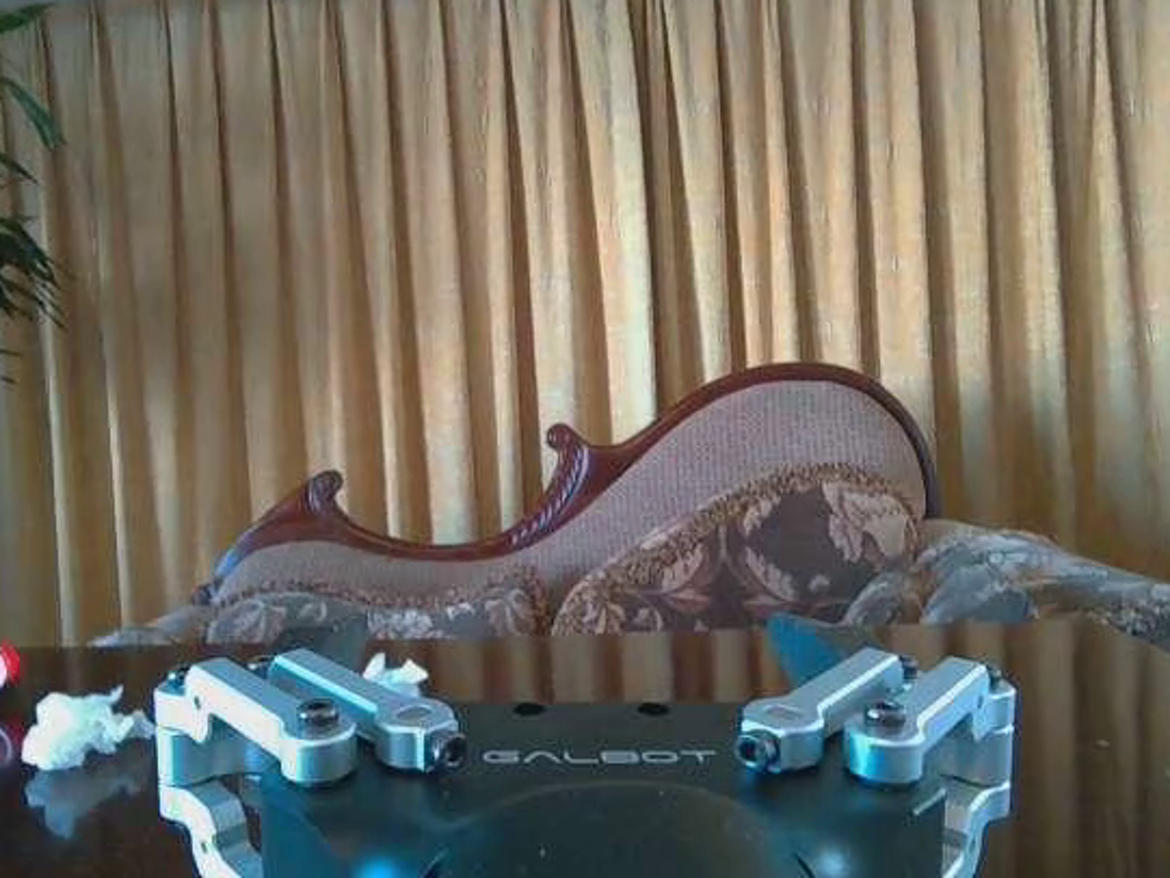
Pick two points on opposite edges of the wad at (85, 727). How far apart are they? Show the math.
Real size ≈ 3.8 cm
Endpoints: (83, 694), (88, 754)
Apparent size = √((88 − 83)² + (754 − 694)²) = 60 px
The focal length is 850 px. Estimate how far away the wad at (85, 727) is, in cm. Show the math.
Depth = focal length × real size / apparent size = 850 × 3.8 / 60 = 53.8 cm
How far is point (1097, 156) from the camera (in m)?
2.342
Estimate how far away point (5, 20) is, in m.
2.013
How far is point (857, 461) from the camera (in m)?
1.787
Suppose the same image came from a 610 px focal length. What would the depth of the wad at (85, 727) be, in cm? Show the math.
Depth = focal length × real size / apparent size = 610 × 3.8 / 60 = 38.6 cm
